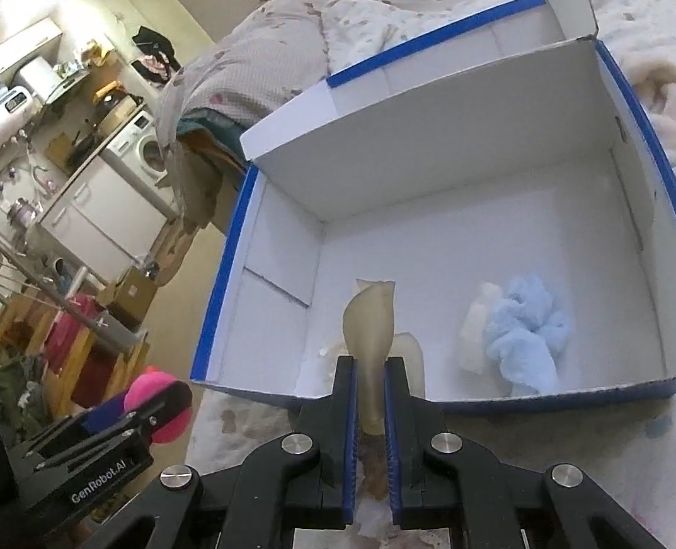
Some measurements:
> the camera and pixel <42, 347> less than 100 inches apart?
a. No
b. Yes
b
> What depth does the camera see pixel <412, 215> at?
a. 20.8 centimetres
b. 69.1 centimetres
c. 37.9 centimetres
c
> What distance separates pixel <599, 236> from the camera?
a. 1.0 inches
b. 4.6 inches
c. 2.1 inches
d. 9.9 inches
d
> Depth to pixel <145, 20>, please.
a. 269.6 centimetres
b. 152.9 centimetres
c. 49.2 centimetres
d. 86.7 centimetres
a
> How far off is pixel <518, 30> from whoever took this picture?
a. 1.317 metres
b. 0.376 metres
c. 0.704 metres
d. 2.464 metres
b
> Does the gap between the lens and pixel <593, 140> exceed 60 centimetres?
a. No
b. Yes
a
